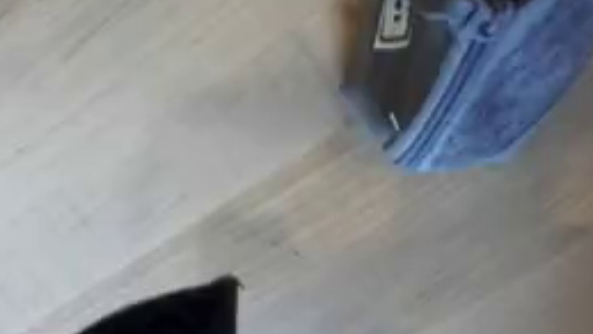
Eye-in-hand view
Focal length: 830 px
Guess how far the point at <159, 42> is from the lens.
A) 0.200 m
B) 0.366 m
B) 0.366 m
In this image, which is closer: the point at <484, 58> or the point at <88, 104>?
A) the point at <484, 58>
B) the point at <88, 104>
A) the point at <484, 58>
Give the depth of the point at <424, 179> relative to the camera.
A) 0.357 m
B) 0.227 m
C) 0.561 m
A) 0.357 m
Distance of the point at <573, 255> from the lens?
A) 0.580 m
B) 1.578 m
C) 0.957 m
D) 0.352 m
D) 0.352 m
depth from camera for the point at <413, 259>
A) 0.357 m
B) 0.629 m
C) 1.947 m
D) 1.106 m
A) 0.357 m
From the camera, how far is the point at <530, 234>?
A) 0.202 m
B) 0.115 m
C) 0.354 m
C) 0.354 m
